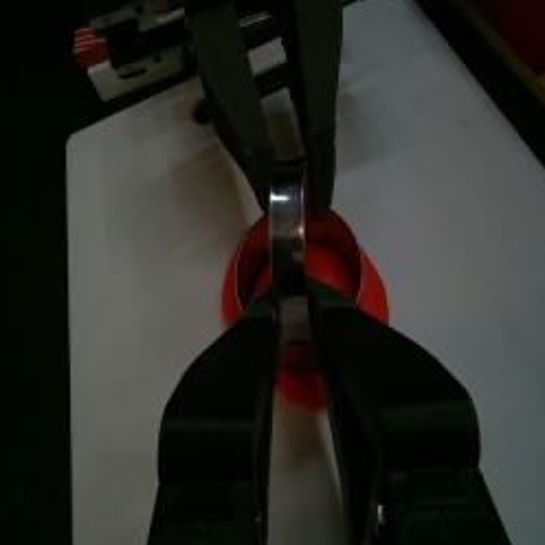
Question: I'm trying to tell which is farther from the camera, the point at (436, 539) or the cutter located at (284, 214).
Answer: the cutter located at (284, 214)

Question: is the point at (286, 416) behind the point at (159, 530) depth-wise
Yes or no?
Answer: yes

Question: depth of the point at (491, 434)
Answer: 147 millimetres

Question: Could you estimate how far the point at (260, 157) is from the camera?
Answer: 142 millimetres

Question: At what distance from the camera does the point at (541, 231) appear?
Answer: 179 millimetres

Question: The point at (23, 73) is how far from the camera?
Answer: 307 millimetres

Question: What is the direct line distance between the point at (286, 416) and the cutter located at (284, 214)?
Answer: 82 millimetres

